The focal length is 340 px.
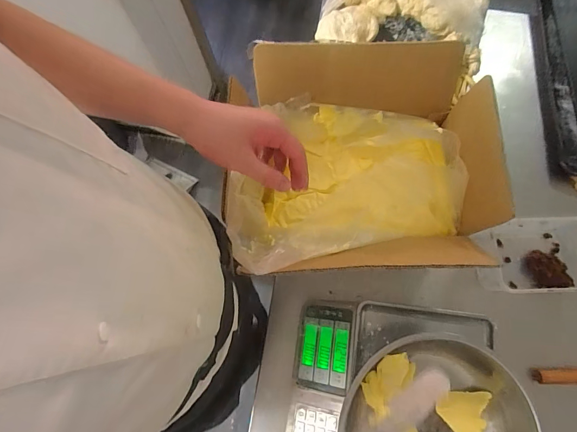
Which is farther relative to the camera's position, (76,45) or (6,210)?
(76,45)

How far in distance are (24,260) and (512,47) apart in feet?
3.745

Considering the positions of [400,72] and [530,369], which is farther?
[530,369]

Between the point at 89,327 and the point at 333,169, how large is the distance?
0.498m

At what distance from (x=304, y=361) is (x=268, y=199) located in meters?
0.326

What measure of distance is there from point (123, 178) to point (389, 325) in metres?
0.503

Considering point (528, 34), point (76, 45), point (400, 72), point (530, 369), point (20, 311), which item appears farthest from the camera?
point (528, 34)

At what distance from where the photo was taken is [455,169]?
0.535 meters

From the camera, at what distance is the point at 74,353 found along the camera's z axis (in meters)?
0.219

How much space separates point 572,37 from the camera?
0.871 metres

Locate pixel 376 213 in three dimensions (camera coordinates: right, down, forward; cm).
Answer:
(15.4, -0.5, 58.2)

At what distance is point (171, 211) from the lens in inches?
13.36

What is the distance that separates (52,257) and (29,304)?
2.9 centimetres

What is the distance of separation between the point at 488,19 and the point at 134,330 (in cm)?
115.7

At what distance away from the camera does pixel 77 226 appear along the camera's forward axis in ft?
0.771

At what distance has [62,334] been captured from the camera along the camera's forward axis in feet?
0.700

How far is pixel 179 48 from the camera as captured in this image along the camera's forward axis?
4.105 ft

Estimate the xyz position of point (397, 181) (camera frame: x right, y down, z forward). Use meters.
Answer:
(0.181, -0.057, 0.550)

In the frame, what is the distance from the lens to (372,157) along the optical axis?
665 mm

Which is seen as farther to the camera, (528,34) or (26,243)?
(528,34)

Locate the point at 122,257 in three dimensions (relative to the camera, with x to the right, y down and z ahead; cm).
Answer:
(-11.9, 2.9, 26.3)

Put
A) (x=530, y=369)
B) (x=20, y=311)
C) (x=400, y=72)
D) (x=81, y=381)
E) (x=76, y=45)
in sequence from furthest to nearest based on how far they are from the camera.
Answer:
(x=530, y=369), (x=400, y=72), (x=76, y=45), (x=81, y=381), (x=20, y=311)

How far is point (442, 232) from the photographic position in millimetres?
620
